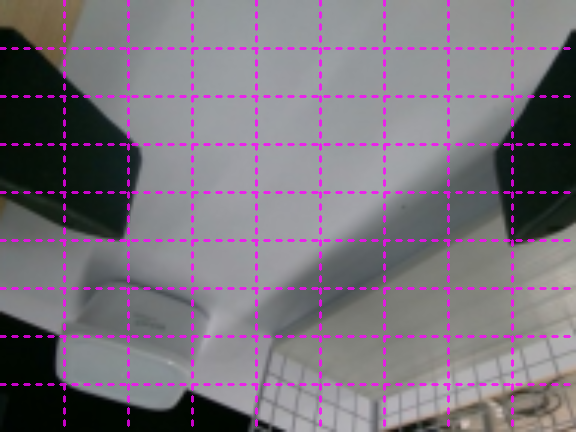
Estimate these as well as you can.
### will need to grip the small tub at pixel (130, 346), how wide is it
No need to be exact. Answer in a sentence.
From the image, the width of the small tub at pixel (130, 346) is estimated at 0.11 m.

